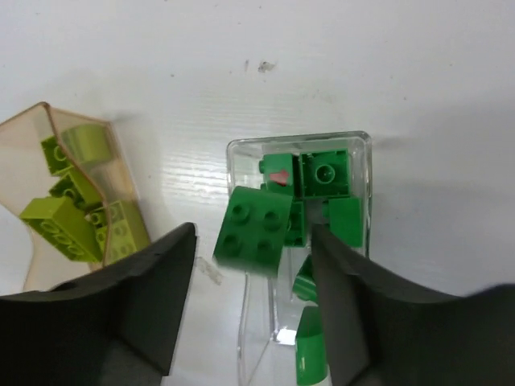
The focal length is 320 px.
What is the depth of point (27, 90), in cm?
29.6
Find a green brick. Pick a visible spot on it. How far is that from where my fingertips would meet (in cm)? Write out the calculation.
Where the fingertips would meet: pixel (252, 231), depth ≈ 14.9 cm
Green brick: pixel (254, 225), depth ≈ 13.1 cm
Forward = object depth - fingertip depth = 13.1 - 14.9 = -1.8 cm
Right of the fingertips ≈ 0.2 cm
Down from the fingertips ≈ -0.5 cm
Total distance = √(forward² + right² + down²) = √((-1.8)² + 0.2² + (-0.5)²) = 1.9 cm
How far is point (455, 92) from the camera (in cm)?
21.0
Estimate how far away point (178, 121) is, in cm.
26.1
